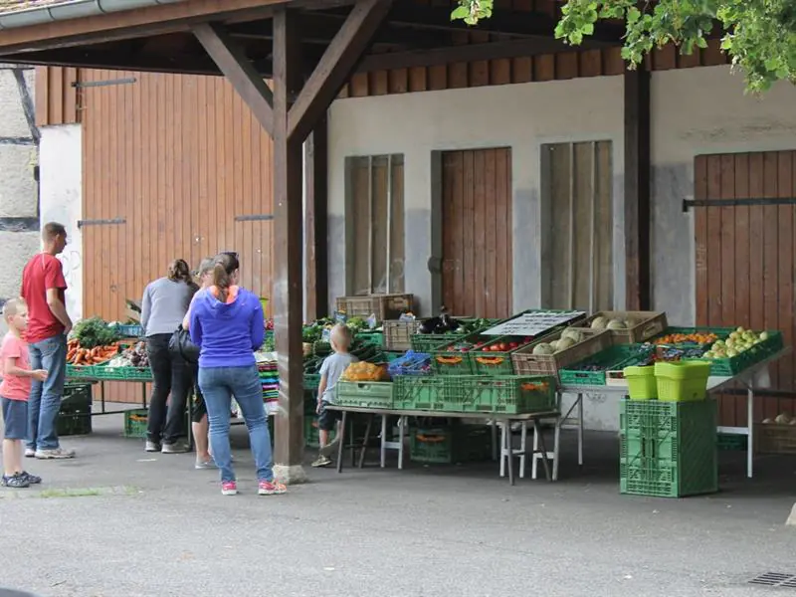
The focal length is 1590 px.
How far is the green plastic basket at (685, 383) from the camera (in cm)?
1137.5
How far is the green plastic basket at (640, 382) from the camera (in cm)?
1147.7
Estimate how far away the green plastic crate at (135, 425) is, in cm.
1597.7
